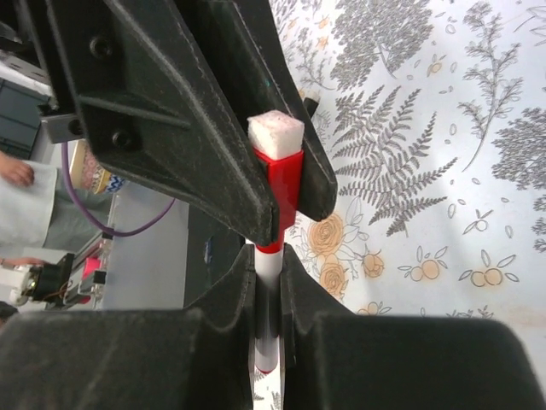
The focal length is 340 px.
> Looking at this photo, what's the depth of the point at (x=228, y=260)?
~0.402 meters.
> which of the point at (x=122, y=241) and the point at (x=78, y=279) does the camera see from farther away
The point at (x=78, y=279).
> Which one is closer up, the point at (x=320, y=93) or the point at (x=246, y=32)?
The point at (x=246, y=32).
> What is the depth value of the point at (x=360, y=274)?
~0.259 meters.
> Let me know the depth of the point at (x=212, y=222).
~0.458 meters.
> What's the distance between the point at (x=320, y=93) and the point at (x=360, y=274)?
~0.199 meters.
